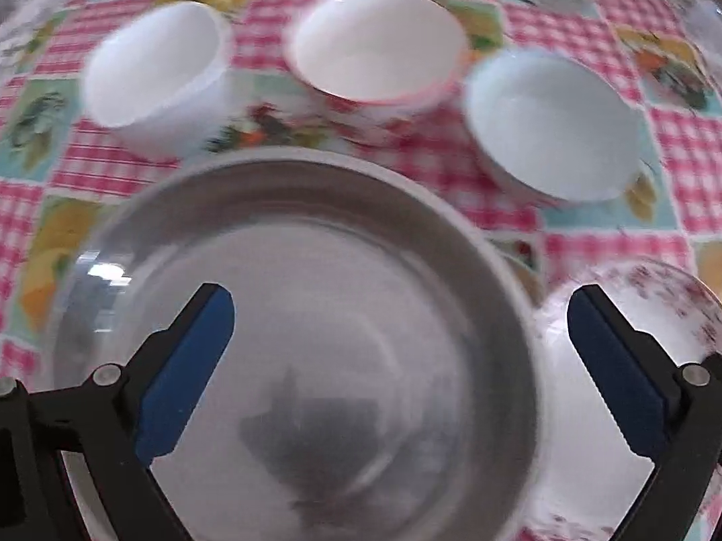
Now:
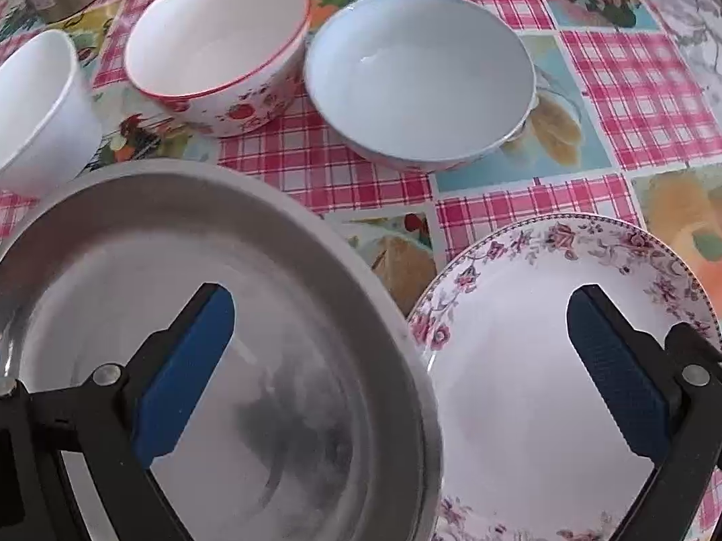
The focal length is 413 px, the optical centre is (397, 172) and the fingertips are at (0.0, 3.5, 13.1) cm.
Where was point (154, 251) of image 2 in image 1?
[299, 232]
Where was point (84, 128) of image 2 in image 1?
[217, 104]
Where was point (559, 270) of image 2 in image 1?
[631, 304]
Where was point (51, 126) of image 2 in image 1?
[193, 93]
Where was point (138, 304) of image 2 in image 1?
[272, 280]
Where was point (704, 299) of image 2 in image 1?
out of view
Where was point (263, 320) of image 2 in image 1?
[404, 315]
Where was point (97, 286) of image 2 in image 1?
[233, 254]
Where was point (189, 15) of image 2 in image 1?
[344, 25]
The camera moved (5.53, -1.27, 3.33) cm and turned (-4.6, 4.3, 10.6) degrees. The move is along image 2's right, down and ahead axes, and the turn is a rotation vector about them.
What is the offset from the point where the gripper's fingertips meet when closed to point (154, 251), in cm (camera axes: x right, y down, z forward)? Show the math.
Same point in image 1: (299, 232)
Lens distortion: too large to triangulate
Depth by eye ≈ 15.8 cm
Right of the camera ≈ -10.8 cm
Down from the camera ≈ 3.5 cm
Offset = (right, down, depth) - fingertips = (-10.8, 3.5, 15.8) - (0.0, 3.5, 13.1) = (-10.8, 0.0, 2.7) cm
Would the fingertips close on that exact spot? no
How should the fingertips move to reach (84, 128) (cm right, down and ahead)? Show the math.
Same point in image 1: (217, 104)
Lens distortion: too large to triangulate
Depth by eye ≈ 20.7 cm
Right of the camera ≈ -20.0 cm
Down from the camera ≈ -2.8 cm
Offset = (right, down, depth) - fingertips = (-20.0, -2.8, 20.7) - (0.0, 3.5, 13.1) = (-20.0, -6.3, 7.6) cm
Would the fingertips close on that exact spot? no
